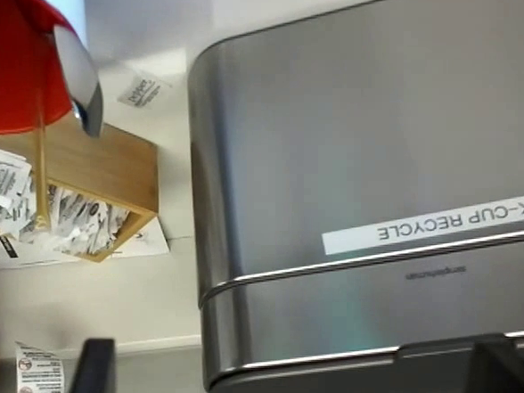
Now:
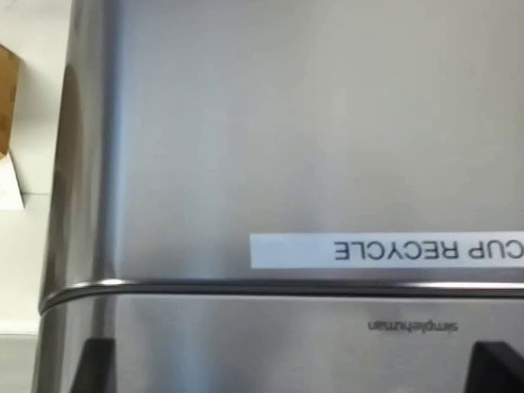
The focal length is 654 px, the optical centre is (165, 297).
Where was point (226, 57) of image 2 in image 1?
[293, 124]
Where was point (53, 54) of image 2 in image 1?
[180, 137]
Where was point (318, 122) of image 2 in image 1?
[359, 154]
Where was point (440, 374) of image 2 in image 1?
[457, 299]
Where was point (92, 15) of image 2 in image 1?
[203, 113]
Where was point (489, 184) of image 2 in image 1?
[480, 173]
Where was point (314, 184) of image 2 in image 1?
[361, 195]
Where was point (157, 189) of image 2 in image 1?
[260, 216]
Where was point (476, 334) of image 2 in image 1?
[479, 271]
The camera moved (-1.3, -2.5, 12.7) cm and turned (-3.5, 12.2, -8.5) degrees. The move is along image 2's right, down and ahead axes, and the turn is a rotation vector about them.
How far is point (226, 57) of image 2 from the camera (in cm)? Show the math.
In image 1: (293, 124)
Lens distortion: small
Without the rotation = (293, 124) rotated by (3.5, -12.2, 8.5) degrees = (180, 96)
Shift in x = 180 - 226 = -46 px
Pixels from centre = 180 - 165 = 15 px
Depth = (focal length * move right - pixels from centre * move ahead) / shift = (654 * (-1.3) - 15 * 12.7) / (-46) = (-850.2 - 190.5) / (-46) = -1040.7 / (-46) = 22.6 cm
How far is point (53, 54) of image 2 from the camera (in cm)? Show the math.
In image 1: (180, 137)
Lens distortion: small
Without the rotation = (180, 137) rotated by (3.5, -12.2, 8.5) degrees = (66, 85)
Shift in y = 85 - 54 = 31 px
Pixels from centre = 85 - 297 = -212 px
Depth = (focal length * move down - pixels from centre * move ahead) / shift = (654 * (-2.5) - (-212) * 12.7) / 31 = (-1635 - (-2692.4)) / 31 = 1057.4 / 31 = 34.1 cm
